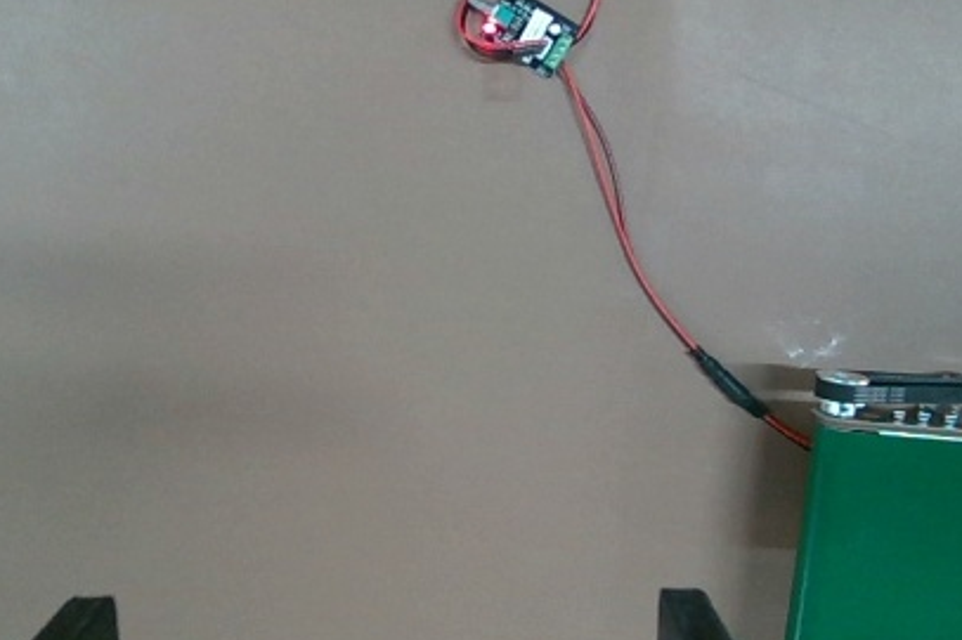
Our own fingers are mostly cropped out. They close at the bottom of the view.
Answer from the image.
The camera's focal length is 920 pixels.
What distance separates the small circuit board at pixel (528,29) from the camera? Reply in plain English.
Looks like 531 mm.
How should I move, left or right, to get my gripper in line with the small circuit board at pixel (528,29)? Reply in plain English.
Going by the photo, right.
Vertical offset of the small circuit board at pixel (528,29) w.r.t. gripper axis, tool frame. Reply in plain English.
Roughly 167 mm up.
